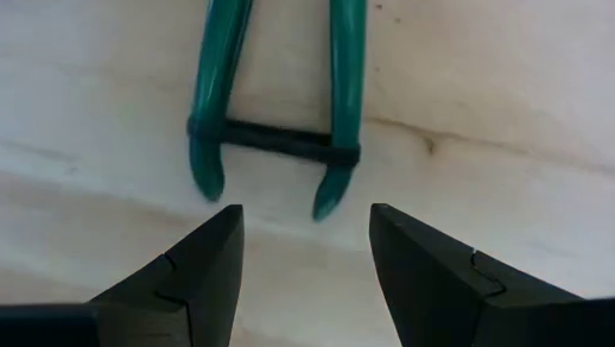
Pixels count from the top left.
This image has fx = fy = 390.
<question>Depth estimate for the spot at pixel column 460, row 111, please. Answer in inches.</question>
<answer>4.7 inches.</answer>
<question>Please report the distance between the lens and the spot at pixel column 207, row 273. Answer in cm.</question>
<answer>6.7 centimetres.</answer>
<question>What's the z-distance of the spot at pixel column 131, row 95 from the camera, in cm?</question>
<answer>12.8 centimetres.</answer>
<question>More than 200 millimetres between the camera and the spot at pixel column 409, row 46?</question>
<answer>No.</answer>
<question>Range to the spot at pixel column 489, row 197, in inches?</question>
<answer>5.0 inches.</answer>
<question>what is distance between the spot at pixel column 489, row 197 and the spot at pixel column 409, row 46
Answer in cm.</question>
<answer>5.4 centimetres.</answer>
